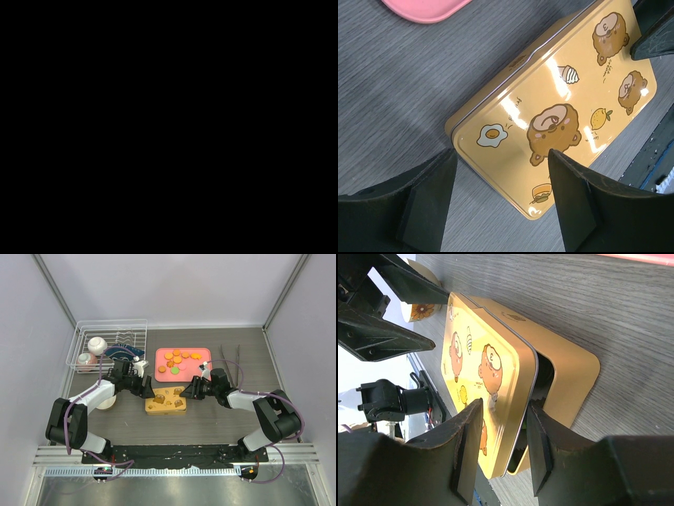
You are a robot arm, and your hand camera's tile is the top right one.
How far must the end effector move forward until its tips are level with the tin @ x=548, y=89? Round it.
Roughly 5 centimeters.
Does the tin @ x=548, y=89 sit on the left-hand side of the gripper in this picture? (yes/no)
No.
